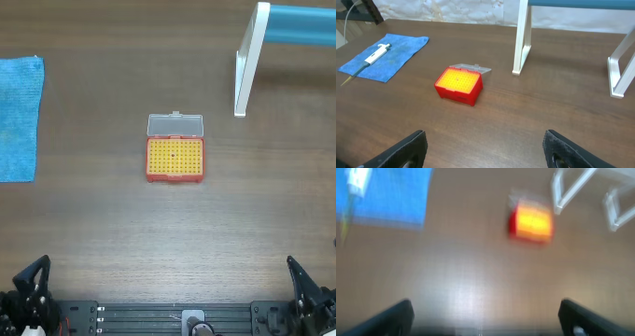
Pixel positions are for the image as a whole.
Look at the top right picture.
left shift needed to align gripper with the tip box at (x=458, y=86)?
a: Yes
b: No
a

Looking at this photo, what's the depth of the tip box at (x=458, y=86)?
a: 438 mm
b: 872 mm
a

